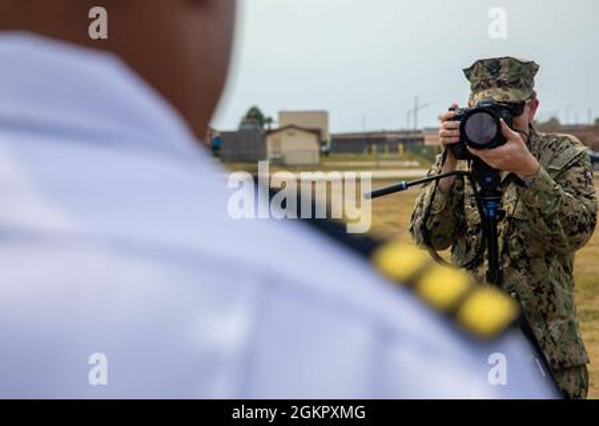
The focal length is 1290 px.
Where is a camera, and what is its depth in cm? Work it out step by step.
Position in the image: (482, 125)
Endpoints: (451, 149), (523, 103)
Size in pixels = √((523 − 451)² + (149 − 103)²) = 85 px
True size ≈ 25.0 cm
Depth = focal length × true size / size in pixels = 1290 × 25.0 / 85 = 379.4 cm
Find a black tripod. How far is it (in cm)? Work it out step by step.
Position in the image: (487, 233)
Endpoints: (450, 172), (557, 388)
Size in pixels = √((557 − 450)² + (388 − 172)²) = 241 px
True size ≈ 70.6 cm
Depth = focal length × true size / size in pixels = 1290 × 70.6 / 241 = 377.9 cm
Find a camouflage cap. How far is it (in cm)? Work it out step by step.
Position in the image: (502, 79)
Endpoints: (466, 77), (533, 79)
Size in pixels = √((533 − 466)² + (79 − 77)²) = 67 px
True size ≈ 20.2 cm
Depth = focal length × true size / size in pixels = 1290 × 20.2 / 67 = 388.9 cm
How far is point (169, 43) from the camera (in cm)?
204.0
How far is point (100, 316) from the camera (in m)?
1.845
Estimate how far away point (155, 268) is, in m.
1.845
